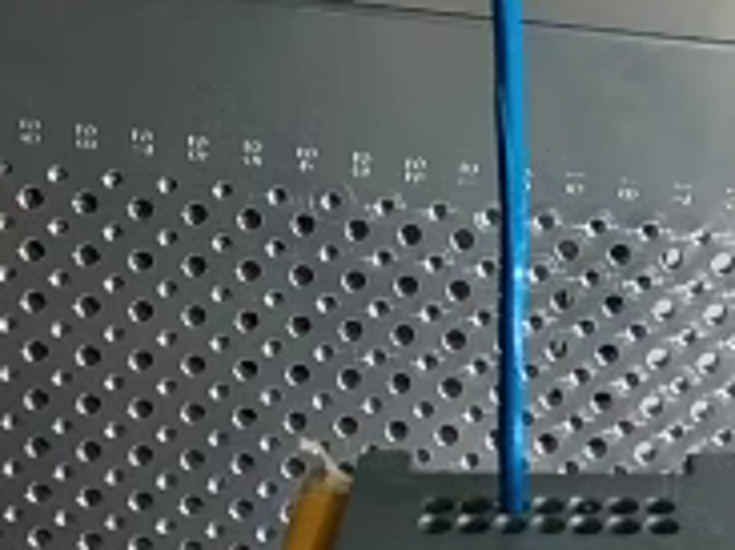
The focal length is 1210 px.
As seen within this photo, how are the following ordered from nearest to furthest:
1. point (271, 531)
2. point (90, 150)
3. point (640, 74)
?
point (640, 74)
point (90, 150)
point (271, 531)

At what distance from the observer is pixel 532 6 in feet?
1.410

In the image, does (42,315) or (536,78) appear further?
(42,315)

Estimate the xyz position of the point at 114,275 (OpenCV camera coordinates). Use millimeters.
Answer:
(-94, 0, 475)

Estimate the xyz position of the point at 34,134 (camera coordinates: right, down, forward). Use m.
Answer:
(-0.119, -0.050, 0.465)

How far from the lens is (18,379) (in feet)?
1.611

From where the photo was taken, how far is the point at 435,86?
0.442 metres

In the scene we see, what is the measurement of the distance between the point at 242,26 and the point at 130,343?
0.423 feet

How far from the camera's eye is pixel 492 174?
0.448m

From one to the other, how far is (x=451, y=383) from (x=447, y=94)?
4.44 inches

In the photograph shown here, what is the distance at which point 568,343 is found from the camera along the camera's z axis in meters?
0.461

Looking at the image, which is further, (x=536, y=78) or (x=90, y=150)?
(x=90, y=150)

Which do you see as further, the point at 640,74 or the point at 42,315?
the point at 42,315

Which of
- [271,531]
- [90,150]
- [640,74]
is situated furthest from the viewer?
[271,531]

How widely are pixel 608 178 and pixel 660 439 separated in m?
0.107

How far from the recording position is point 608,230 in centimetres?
44.7

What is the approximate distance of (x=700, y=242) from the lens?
17.49 inches

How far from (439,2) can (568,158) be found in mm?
72

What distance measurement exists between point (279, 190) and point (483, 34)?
9.6 cm

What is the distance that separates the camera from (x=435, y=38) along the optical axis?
1.434 feet

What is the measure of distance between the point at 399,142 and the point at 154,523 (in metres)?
0.186

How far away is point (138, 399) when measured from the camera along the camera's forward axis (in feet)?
1.600

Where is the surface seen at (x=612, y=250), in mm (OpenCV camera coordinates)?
(93, -10, 455)
